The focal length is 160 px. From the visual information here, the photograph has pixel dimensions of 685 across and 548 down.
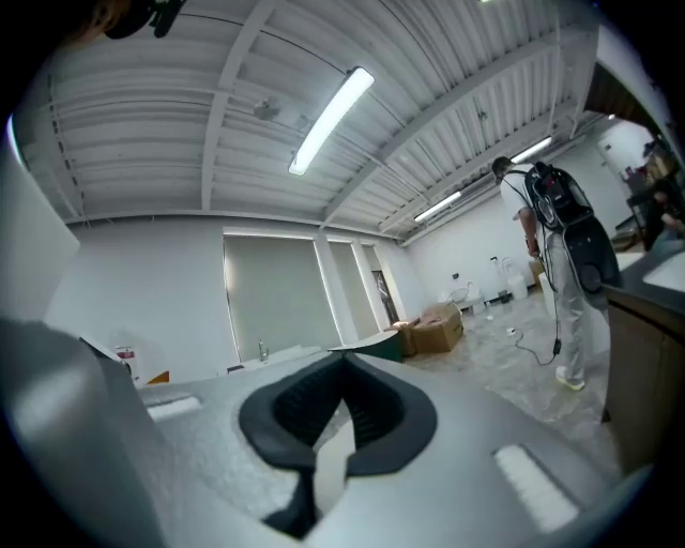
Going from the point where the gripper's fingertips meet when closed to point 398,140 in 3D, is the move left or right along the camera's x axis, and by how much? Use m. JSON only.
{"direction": "right", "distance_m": 0.617}

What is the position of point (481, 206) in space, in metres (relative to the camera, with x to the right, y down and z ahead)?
(3.032, -1.538, 2.805)

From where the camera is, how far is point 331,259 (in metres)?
2.585

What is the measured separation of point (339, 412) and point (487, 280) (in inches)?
147.21

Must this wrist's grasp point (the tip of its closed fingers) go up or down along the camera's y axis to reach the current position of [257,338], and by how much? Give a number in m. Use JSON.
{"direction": "down", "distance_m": 0.666}

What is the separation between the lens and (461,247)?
10.625 feet

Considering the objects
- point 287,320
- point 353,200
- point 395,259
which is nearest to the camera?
point 287,320

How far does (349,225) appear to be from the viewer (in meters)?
2.882

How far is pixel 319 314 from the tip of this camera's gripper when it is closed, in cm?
222.4

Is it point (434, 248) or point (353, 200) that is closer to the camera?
point (353, 200)

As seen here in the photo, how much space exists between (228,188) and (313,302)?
1.817m

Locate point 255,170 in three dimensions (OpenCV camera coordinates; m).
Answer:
(-0.971, -1.148, 1.470)

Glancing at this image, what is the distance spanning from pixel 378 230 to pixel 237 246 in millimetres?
2654

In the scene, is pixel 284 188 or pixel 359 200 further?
pixel 359 200

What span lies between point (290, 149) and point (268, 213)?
887 mm

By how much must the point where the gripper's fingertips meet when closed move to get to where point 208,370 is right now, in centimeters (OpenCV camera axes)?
(-128.1, 85.3, 103.3)

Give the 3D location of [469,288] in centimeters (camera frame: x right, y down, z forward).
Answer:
(268.3, 27.9, 297.7)

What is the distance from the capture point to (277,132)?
116.5 cm

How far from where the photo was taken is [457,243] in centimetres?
330.2

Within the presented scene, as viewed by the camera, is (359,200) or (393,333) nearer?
(393,333)

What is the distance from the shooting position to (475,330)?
204.3 cm

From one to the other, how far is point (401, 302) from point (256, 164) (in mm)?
3315

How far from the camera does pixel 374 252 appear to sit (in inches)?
141.82

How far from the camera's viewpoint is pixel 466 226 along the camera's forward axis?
311.4 cm

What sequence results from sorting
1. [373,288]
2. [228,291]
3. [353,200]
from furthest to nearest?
1. [373,288]
2. [353,200]
3. [228,291]

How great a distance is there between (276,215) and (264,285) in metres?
0.947

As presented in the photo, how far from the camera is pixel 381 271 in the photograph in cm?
353.7
